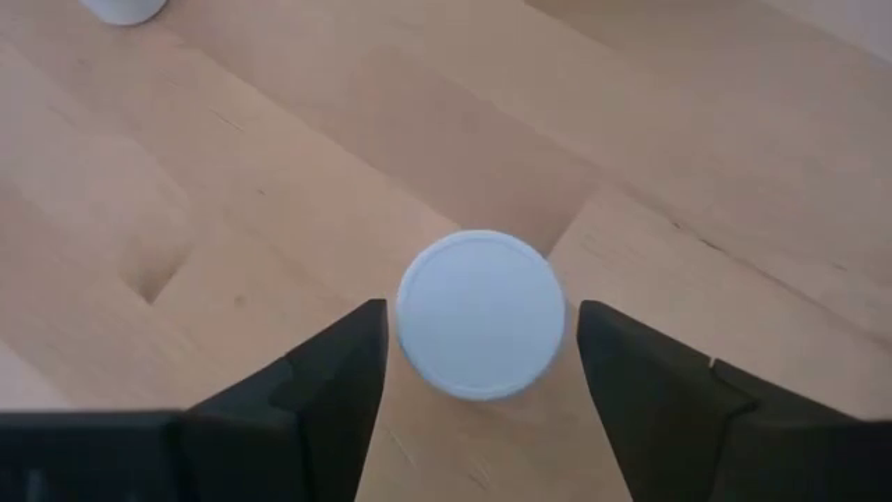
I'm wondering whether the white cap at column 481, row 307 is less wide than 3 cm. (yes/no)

No

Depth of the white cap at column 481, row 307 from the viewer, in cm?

11.3 cm

